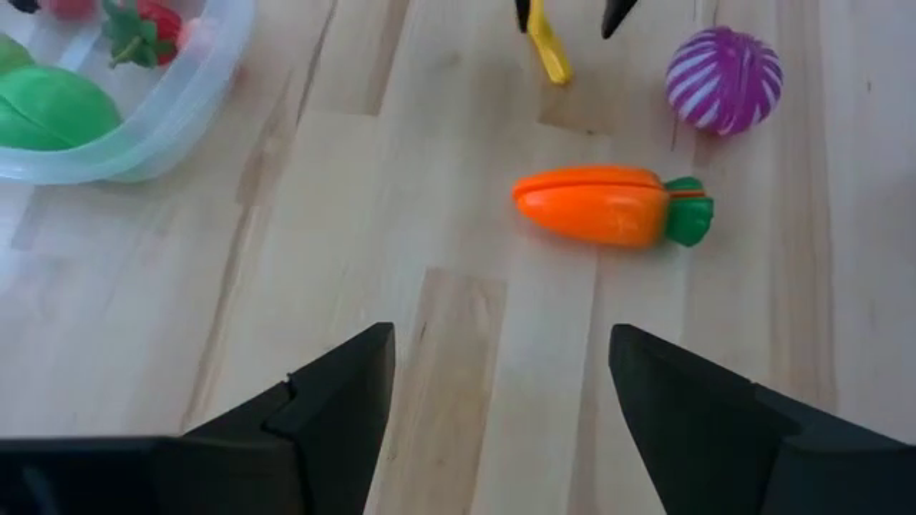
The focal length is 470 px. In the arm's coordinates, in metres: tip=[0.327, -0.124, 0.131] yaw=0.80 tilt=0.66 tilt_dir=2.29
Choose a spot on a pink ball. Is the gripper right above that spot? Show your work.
Pink ball: at (723, 85)
Where the gripper would land: (467, 376)
Error right in the picture ≈ 0.122 m
Error up in the picture ≈ 0.135 m
Picture right, in the arm's axes = (cos(yaw), sin(yaw)) = (cos(0.80), sin(0.80)) = (0.697, 0.717)
Picture up, in the arm's axes = (-sin(yaw), cos(yaw)) = (-0.717, 0.697)
Move = error right * picture right + error up * picture up = 0.122 * (0.697, 0.717) + 0.135 * (-0.717, 0.697) = (-0.012, 0.182) m
Goal = tip + move = (0.327, -0.124) + (-0.012, 0.182) = (0.315, 0.058) m
Distance to move = sqrt((-0.012)^2 + 0.182^2) = 0.182 m
Lined up (within 0.02 m)? 0.182 >= 0.02, so no
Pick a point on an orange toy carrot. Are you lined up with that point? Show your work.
Orange toy carrot: at (608, 205)
Where the gripper would land: (467, 376)
Error right in the picture ≈ 0.062 m
Error up in the picture ≈ 0.074 m
Picture right, in the arm's axes = (cos(yaw), sin(yaw)) = (cos(0.80), sin(0.80)) = (0.697, 0.717)
Picture up, in the arm's axes = (-sin(yaw), cos(yaw)) = (-0.717, 0.697)
Move = error right * picture right + error up * picture up = 0.062 * (0.697, 0.717) + 0.074 * (-0.717, 0.697) = (-0.010, 0.096) m
Goal = tip + move = (0.327, -0.124) + (-0.010, 0.096) = (0.317, -0.028) m
Distance to move = sqrt((-0.010)^2 + 0.096^2) = 0.097 m
Lined up (within 0.02 m)? 0.097 >= 0.02, so no
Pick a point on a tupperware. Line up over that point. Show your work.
Tupperware: at (166, 97)
Where the gripper would land: (467, 376)
Error right in the picture ≈ -0.140 m
Error up in the picture ≈ 0.118 m
Picture right, in the arm's axes = (cos(yaw), sin(yaw)) = (cos(0.80), sin(0.80)) = (0.697, 0.717)
Picture up, in the arm's axes = (-sin(yaw), cos(yaw)) = (-0.717, 0.697)
Move = error right * picture right + error up * picture up = -0.140 * (0.697, 0.717) + 0.118 * (-0.717, 0.697) = (-0.182, -0.018) m
Goal = tip + move = (0.327, -0.124) + (-0.182, -0.018) = (0.145, -0.142) m
Distance to move = sqrt((-0.182)^2 + (-0.018)^2) = 0.183 m
Lined up already (within 0.02 m)? 0.183 >= 0.02, so no
